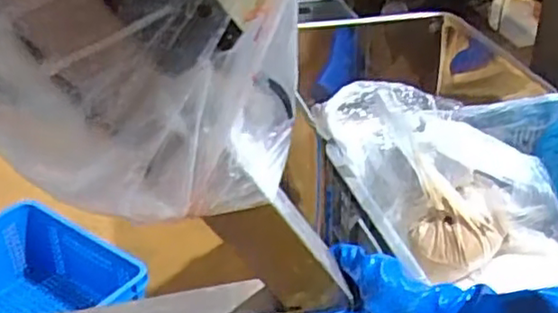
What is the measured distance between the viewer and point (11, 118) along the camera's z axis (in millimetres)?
406

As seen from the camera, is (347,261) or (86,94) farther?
(347,261)

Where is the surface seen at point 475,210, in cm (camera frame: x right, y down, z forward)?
(25.9, 7.2, 85.4)

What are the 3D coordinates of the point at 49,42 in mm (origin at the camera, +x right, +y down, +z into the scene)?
(-128, -64, 380)

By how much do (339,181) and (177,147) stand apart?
0.460 meters

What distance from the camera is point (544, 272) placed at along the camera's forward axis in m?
0.878

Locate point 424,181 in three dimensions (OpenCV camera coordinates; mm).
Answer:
(185, 32, 829)

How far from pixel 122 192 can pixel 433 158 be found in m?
0.548

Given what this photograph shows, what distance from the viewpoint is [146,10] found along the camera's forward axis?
1.203 feet

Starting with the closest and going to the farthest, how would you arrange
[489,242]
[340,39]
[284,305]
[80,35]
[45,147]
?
[80,35] < [45,147] < [284,305] < [489,242] < [340,39]

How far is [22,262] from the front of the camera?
210.9 cm

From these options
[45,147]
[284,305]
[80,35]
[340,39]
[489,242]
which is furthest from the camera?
[340,39]

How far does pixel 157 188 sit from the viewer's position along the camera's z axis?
43.9 cm

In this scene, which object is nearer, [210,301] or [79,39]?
[79,39]

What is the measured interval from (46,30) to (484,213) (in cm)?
64.6

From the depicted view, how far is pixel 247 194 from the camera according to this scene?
476 millimetres

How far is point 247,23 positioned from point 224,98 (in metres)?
0.060

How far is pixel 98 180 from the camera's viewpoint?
416mm

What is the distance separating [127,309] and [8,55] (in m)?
0.258

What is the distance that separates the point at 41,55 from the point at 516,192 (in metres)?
0.650

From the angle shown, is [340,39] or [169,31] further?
[340,39]

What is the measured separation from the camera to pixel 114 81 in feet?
1.296

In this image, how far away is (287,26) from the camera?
1.457 ft
